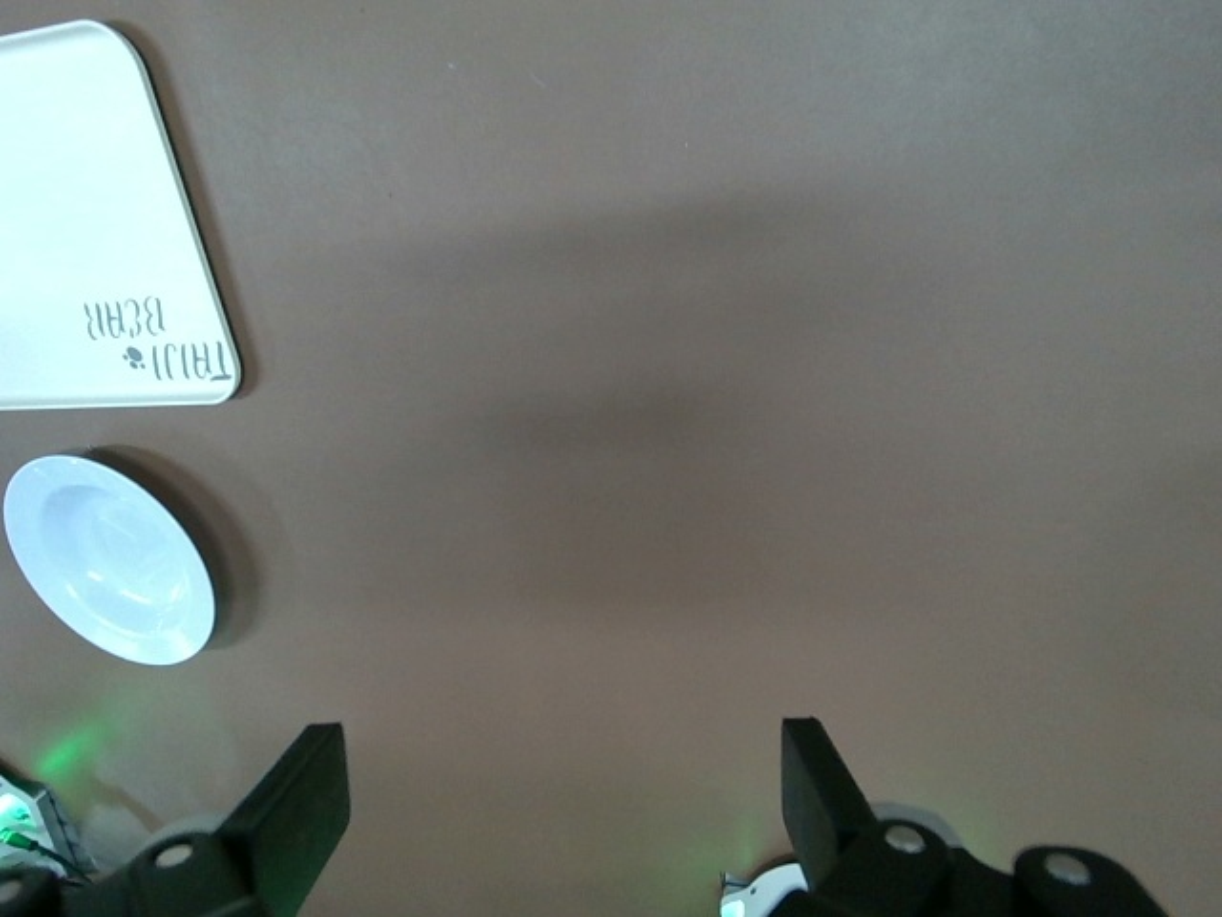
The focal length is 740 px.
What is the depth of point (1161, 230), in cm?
38.4
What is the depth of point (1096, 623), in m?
0.48
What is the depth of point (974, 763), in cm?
55.0
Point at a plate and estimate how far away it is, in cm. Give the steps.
Location: (104, 553)
Edges: (20, 470), (199, 650)
Size in the image = √((199 − 20)² + (650 − 470)²) = 254 px
True size ≈ 21.9 cm
Distance from the camera = focal length × true size / size in the image = 740 × 21.9 / 254 = 63.8 cm
